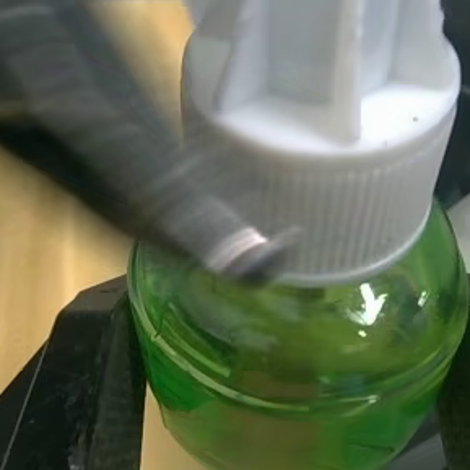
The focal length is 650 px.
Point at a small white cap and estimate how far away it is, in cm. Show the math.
Location: (322, 65)
Edges: (184, 68), (457, 68)
Apparent span = 457 - 184 = 273 px
True span ≈ 2.5 cm
Depth = focal length * true span / apparent span = 650 * 2.5 / 273 = 6.0 cm
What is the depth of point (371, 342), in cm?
6.8
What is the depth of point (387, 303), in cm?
6.8
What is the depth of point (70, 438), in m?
0.062
